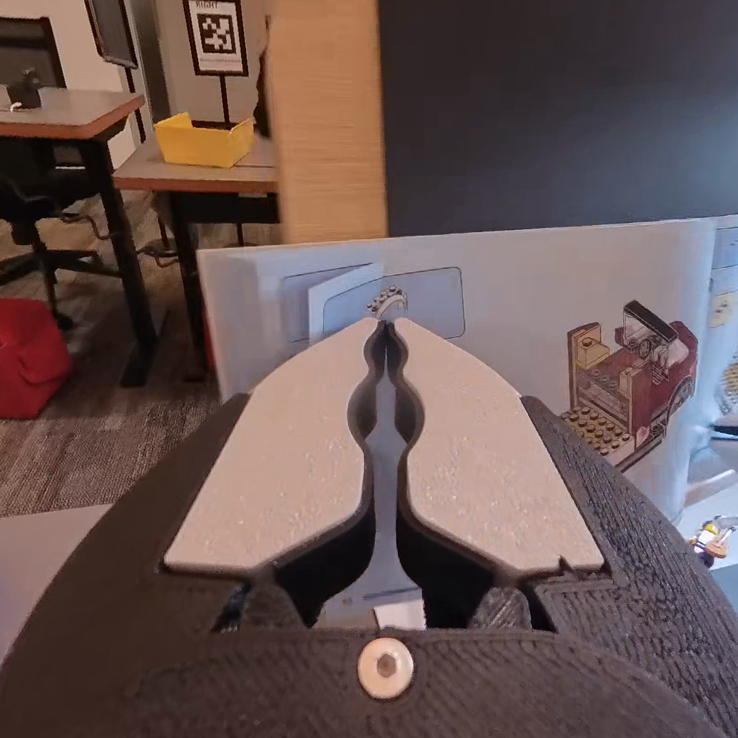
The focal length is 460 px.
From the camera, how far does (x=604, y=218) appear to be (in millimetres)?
171

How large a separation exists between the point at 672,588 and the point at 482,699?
32 mm

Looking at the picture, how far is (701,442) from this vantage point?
0.230 meters

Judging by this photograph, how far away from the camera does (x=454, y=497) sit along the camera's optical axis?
0.243 ft

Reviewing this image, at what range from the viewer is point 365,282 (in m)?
0.133

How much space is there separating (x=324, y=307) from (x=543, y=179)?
9.4 cm

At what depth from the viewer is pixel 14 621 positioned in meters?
0.318

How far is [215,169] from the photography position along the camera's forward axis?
136.3cm

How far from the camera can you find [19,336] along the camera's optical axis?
1.523 m

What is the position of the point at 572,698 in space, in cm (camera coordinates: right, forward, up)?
(2.1, 4.8, -3.4)

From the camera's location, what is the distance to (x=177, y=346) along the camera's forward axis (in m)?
1.911

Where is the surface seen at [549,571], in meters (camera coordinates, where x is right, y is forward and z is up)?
(0.025, 0.064, -0.028)

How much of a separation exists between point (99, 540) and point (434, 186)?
0.422 ft

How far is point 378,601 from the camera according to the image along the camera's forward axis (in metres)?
0.172

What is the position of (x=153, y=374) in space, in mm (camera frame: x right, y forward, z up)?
(-796, 1745, -17)
